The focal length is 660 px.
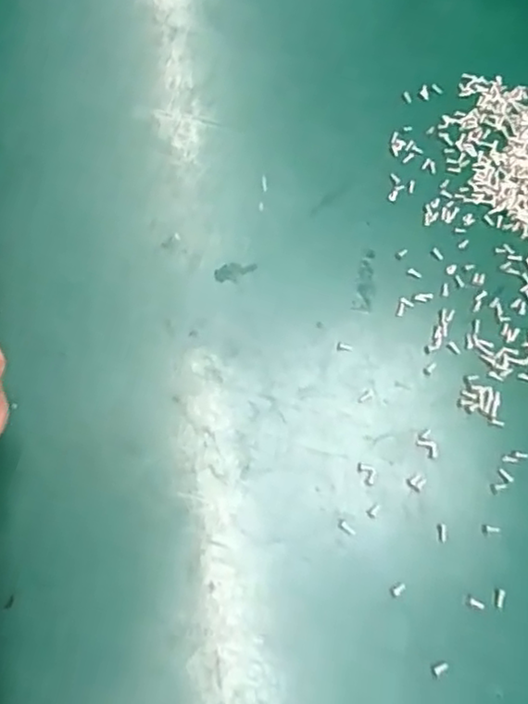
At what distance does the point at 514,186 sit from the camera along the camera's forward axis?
241 mm

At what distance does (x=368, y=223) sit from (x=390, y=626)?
0.392 ft

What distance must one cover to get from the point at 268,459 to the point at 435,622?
0.060m

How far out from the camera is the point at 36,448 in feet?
0.654

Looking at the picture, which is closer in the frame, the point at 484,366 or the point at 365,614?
the point at 365,614

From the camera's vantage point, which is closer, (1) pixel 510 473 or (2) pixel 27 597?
(2) pixel 27 597

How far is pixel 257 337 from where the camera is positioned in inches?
8.55

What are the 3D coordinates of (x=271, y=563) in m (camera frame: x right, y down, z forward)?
(0.001, 0.055, 0.203)

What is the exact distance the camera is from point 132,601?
0.197 metres

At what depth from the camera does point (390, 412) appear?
0.709 feet

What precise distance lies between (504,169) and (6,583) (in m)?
0.210

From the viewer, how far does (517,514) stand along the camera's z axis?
0.706 ft

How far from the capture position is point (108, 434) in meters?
0.204

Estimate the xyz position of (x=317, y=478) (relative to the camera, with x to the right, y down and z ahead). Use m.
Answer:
(0.014, 0.034, 0.210)

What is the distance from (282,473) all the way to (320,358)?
3.6 centimetres

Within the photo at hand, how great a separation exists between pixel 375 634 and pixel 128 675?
6.6 centimetres

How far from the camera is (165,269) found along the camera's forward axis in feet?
0.715

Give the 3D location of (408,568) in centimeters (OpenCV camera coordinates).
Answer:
(3.9, 5.7, 20.8)

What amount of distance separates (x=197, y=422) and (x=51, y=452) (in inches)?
1.72

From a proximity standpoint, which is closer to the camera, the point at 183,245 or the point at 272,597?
the point at 272,597

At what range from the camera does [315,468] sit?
21.1 centimetres
